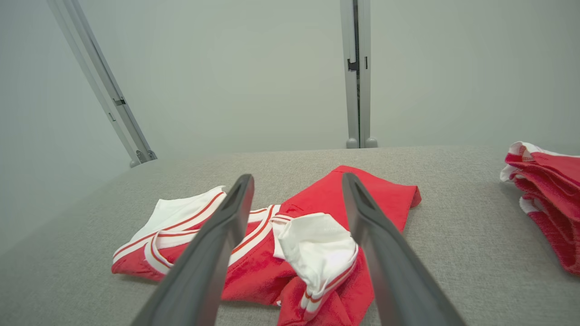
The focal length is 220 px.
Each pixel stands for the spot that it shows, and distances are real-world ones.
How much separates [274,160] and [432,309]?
1.390 ft

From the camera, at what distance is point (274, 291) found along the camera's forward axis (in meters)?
0.194

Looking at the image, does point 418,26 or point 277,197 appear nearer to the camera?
point 277,197

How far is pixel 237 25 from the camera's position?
2.381 ft

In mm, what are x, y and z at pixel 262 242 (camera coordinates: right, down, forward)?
(-27, 84, 236)

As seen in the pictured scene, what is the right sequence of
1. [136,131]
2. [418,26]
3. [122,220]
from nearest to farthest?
[122,220]
[418,26]
[136,131]

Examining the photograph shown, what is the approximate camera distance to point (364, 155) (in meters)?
0.417

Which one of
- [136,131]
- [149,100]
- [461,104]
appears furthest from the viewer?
[136,131]

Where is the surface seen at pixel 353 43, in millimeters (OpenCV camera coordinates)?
(195, -359, 665)

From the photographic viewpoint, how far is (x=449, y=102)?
2.168ft

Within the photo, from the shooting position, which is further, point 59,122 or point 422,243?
point 59,122

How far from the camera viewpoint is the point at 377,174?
35.1 cm

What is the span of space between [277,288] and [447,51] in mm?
735

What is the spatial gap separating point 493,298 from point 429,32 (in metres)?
0.661

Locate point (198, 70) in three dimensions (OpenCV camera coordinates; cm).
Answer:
(-34.2, -35.0, 84.2)

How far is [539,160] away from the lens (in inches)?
8.43

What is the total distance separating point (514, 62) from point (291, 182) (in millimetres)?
703

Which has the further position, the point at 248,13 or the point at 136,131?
the point at 136,131

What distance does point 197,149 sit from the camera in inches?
40.69

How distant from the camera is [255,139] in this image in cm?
92.4

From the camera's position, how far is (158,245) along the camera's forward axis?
25.1 cm

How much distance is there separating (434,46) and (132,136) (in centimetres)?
124.9

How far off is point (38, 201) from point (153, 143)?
497mm
